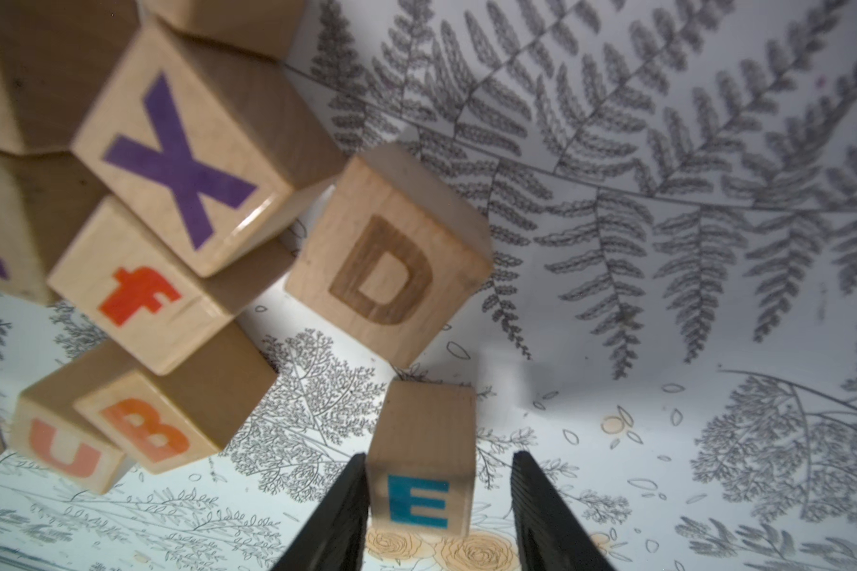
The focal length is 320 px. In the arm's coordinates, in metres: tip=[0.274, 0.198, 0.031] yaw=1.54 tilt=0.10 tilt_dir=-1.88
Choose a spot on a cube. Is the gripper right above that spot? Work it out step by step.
Cube: at (421, 461)
Going straight down, the gripper lands at: (438, 470)
Error right in the image ≈ -0.004 m
Error up in the image ≈ 0.013 m
Image right, in the arm's axes = (cos(yaw), sin(yaw)) = (cos(1.54), sin(1.54)) = (0.031, 1.000)
Image up, in the arm's axes = (-sin(yaw), cos(yaw)) = (-1.000, 0.031)
Move = error right * image right + error up * image up = -0.004 * (0.031, 1.000) + 0.013 * (-1.000, 0.031) = (-0.013, -0.004) m
Target = tip + move = (0.274, 0.198) + (-0.013, -0.004) = (0.261, 0.194) m
Length of the move = sqrt((-0.013)^2 + (-0.004)^2) = 0.014 m
Lined up (within 0.02 m)? 0.014 < 0.02, so yes
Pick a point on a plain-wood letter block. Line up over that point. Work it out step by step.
Plain-wood letter block: at (201, 137)
Going straight down, the gripper lands at: (438, 470)
Error right in the image ≈ -0.039 m
Error up in the image ≈ 0.085 m
Image right, in the arm's axes = (cos(yaw), sin(yaw)) = (cos(1.54), sin(1.54)) = (0.031, 1.000)
Image up, in the arm's axes = (-sin(yaw), cos(yaw)) = (-1.000, 0.031)
Move = error right * image right + error up * image up = -0.039 * (0.031, 1.000) + 0.085 * (-1.000, 0.031) = (-0.086, -0.036) m
Target = tip + move = (0.274, 0.198) + (-0.086, -0.036) = (0.188, 0.162) m
Length of the move = sqrt((-0.086)^2 + (-0.036)^2) = 0.093 m
Already lined up (within 0.02 m)? 0.093 >= 0.02, so no
